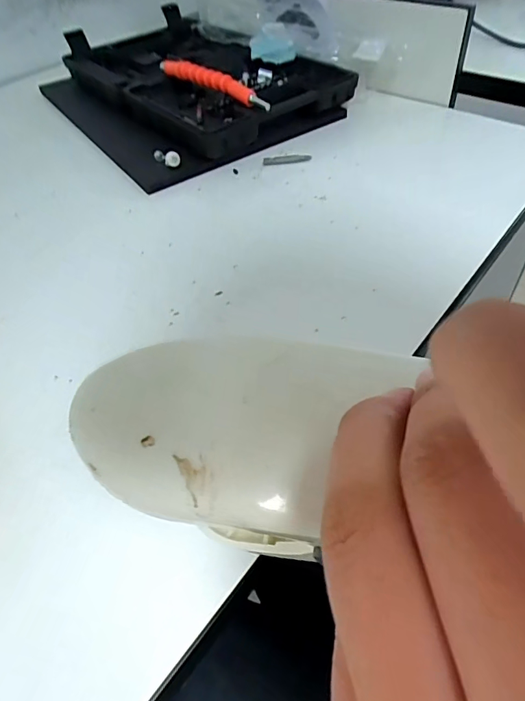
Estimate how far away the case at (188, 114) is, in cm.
55.0
